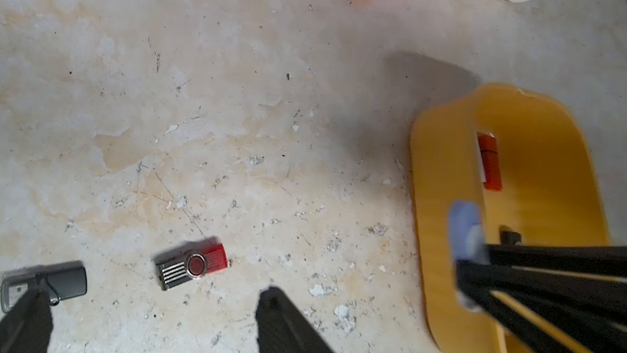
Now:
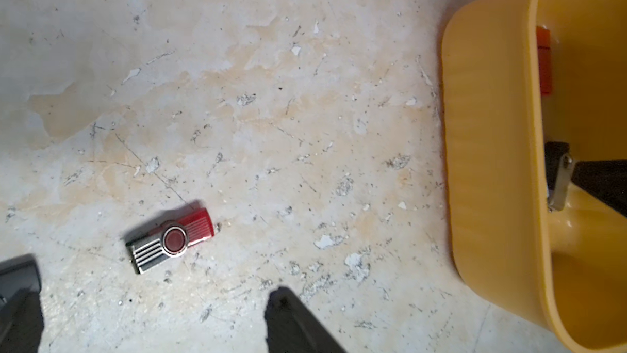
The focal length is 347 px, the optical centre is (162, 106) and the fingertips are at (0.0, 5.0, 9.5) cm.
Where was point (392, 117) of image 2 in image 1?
[372, 192]
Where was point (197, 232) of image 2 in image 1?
[214, 262]
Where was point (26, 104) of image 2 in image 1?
[92, 140]
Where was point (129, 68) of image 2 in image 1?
[170, 124]
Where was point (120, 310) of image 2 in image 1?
[145, 323]
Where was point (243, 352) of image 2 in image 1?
out of view
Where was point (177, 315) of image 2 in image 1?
[191, 336]
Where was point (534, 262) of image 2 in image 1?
[489, 321]
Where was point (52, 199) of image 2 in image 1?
[102, 218]
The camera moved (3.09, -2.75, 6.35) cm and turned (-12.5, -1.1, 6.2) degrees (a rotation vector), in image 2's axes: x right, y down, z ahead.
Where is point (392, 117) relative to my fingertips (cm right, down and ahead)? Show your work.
Same point in image 1: (372, 192)
Lens distortion: small, but non-square pixels can throw off triangulation
Depth by eye ≈ 26.9 cm
Right of the camera = (x - centre x) × depth / focal length = (392 - 162) × 26.9 / 347 = 17.8 cm
Down from the camera = (y - centre y) × depth / focal length = (117 - 106) × 26.9 / 347 = 0.9 cm
From the fingertips = (right, down, depth) - fingertips = (17.8, 0.9, 26.9) - (0.0, 5.0, 9.5) = (17.8, -4.1, 17.4) cm
Between the fingers? no
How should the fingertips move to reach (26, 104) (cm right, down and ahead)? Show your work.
Same point in image 1: (92, 140)
Lens distortion: small
Corrected for the turn = (92, 140) rotated by (12.5, 1.1, -6.2) degrees = (99, 71)
Shift in x = 99 - 26 = 73 px
Pixels from centre = 99 - 162 = -63 px
Depth = (focal length × move right - pixels from centre × move ahead) / shift = (347 × 3.09 - (-63) × 6.35) / 73 = (1072.23 - (-400.05)) / 73 = 1472.28 / 73 = 20.2 cm
Right of the camera = (x - centre x) × depth / focal length = (26 - 162) × 20.2 / 347 = -7.9 cm
Down from the camera = (y - centre y) × depth / focal length = (104 - 106) × 20.2 / 347 = -0.1 cm
From the fingertips = (right, down, depth) - fingertips = (-7.9, -0.1, 20.2) - (0.0, 5.0, 9.5) = (-7.9, -5.1, 10.7) cm
Between the fingers? no
